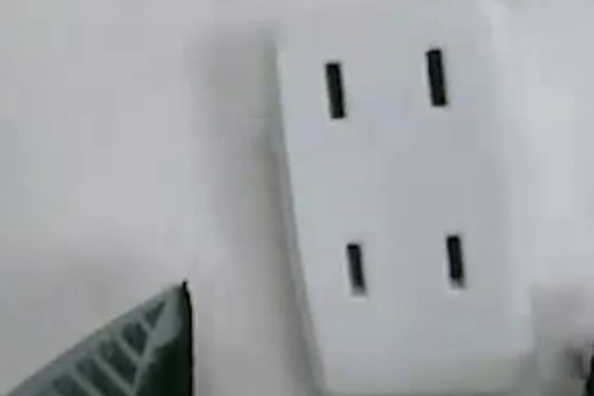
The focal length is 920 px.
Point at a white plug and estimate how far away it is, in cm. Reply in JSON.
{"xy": [399, 192], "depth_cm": 13.0}
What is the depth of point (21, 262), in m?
0.158
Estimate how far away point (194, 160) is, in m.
0.148
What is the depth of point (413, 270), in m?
0.130
